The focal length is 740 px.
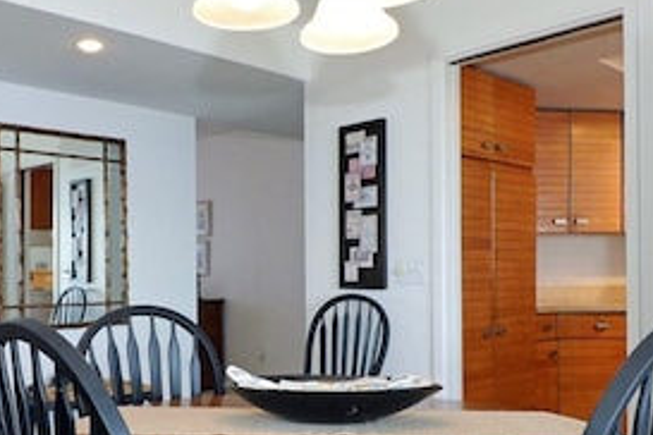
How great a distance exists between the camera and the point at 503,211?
3.99 m

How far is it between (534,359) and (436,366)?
0.97m

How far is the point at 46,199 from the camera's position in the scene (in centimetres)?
416

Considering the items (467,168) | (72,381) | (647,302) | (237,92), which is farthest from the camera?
(237,92)

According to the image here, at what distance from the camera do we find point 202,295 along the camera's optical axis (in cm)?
697

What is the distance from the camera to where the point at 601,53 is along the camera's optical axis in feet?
14.1

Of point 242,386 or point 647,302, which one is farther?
point 647,302

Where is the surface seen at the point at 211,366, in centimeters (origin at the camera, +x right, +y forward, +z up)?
(-37, 228, -48)

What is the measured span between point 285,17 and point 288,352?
4.57 m

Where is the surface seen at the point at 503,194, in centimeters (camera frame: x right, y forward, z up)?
(90, 399, 10)

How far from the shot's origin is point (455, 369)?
344 cm

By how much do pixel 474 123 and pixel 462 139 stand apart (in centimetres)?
21

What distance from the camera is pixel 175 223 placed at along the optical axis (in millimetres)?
4771

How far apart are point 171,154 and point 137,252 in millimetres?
703

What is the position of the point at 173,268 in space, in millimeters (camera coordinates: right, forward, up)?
(-1013, 4721, -342)

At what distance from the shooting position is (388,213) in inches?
145

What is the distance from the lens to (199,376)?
2463 mm

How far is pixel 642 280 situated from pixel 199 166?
16.8 feet

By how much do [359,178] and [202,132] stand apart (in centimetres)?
242

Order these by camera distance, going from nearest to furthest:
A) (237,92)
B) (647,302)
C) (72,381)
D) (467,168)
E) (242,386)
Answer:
(72,381), (242,386), (647,302), (467,168), (237,92)

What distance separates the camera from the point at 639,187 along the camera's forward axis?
2.82 meters

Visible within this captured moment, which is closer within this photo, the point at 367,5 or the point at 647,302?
the point at 367,5

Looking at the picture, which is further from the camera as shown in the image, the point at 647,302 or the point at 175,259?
the point at 175,259
